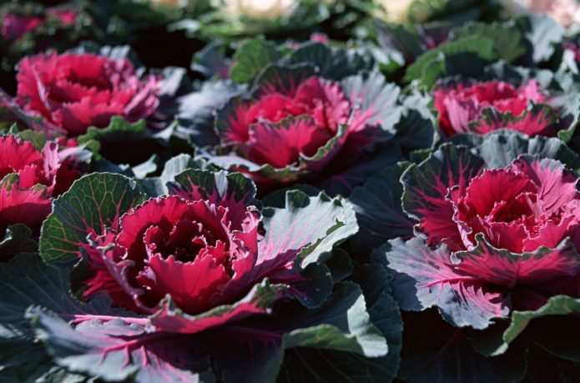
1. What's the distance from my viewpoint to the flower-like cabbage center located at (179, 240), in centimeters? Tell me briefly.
The camera is separated from the flower-like cabbage center located at (179, 240) by 78.7 cm.
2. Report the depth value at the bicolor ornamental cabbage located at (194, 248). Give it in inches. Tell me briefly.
The bicolor ornamental cabbage located at (194, 248) lies at roughly 30.9 in from the camera.
